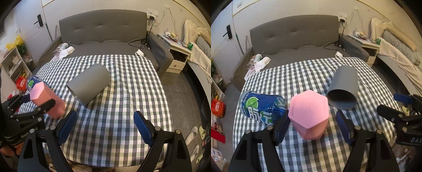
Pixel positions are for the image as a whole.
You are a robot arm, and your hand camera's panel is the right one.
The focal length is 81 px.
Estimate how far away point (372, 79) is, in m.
0.264
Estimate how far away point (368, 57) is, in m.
0.618
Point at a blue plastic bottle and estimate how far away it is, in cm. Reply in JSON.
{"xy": [262, 105], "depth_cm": 12.9}
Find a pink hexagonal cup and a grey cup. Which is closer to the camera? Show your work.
Pink hexagonal cup: pixel (309, 116), depth ≈ 8.7 cm
Grey cup: pixel (344, 89), depth ≈ 14.4 cm
Depths: 8.7 < 14.4
Answer: pink hexagonal cup
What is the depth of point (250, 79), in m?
0.274
